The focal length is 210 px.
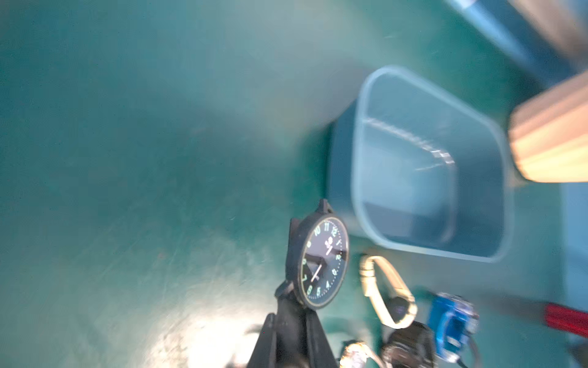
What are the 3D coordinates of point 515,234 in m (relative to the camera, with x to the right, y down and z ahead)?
(0.427, 0.073, 0.388)

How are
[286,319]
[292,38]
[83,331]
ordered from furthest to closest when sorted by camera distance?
1. [292,38]
2. [83,331]
3. [286,319]

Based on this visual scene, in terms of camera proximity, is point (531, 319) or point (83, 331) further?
point (531, 319)

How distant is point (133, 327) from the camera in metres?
0.160

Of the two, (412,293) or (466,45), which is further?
(466,45)

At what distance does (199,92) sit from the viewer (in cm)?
19.1

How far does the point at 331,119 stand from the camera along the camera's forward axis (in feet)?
0.806

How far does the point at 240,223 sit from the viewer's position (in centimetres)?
19.7

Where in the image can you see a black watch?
(322,262)

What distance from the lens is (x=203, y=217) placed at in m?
0.185

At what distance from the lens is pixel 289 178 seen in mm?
219

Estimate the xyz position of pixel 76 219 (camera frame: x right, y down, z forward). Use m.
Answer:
(-0.159, 0.018, 0.152)

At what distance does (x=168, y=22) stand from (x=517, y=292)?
643 millimetres

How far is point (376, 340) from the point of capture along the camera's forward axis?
0.814ft

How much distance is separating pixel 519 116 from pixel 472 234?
0.288 metres

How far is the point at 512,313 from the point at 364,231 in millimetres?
419

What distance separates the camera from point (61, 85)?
154 mm

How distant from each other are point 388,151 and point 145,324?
0.306 metres
